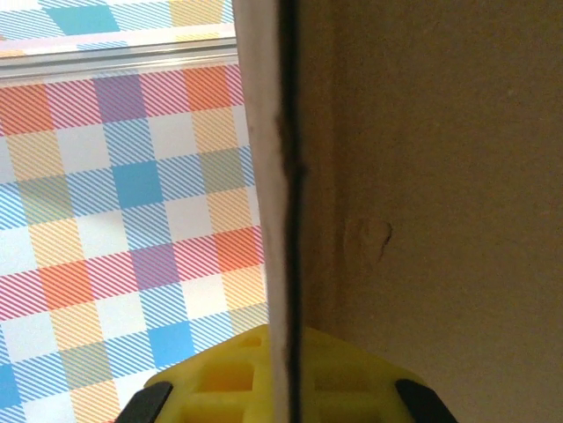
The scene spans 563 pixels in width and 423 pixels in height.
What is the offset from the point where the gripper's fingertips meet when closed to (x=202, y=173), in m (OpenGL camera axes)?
(-0.160, 0.119, -0.641)

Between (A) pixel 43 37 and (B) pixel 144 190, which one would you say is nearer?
(A) pixel 43 37

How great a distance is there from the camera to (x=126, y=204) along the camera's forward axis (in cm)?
70.5

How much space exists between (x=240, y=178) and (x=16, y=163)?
1.422 feet

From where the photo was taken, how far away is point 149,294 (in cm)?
72.6

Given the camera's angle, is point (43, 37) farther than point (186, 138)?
No

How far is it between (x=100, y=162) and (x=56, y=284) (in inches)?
10.20

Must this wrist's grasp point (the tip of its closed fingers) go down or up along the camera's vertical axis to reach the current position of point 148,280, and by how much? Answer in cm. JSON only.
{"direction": "down", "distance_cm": 10.8}

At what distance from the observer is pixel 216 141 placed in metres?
0.736

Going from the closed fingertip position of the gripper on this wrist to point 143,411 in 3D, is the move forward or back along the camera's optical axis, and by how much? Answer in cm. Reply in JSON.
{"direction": "back", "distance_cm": 3.7}

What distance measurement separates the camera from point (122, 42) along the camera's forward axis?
637 millimetres

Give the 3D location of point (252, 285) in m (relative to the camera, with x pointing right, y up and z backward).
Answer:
(-0.057, -0.161, -0.773)

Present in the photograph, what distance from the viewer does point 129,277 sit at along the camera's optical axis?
0.715m

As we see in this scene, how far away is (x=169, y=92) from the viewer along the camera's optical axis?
2.325 feet

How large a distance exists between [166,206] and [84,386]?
1.345 feet

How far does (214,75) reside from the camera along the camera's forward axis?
28.55 inches

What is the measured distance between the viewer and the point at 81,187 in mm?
686

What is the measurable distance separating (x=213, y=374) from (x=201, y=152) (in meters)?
0.693

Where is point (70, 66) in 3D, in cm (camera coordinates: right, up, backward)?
(-39.1, 27.6, -64.7)

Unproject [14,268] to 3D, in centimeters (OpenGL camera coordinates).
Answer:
(-51.5, -10.9, -67.0)

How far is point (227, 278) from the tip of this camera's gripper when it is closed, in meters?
0.685

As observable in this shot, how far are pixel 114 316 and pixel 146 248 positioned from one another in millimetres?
157

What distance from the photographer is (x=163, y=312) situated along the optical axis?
0.735 m

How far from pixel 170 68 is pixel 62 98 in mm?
216
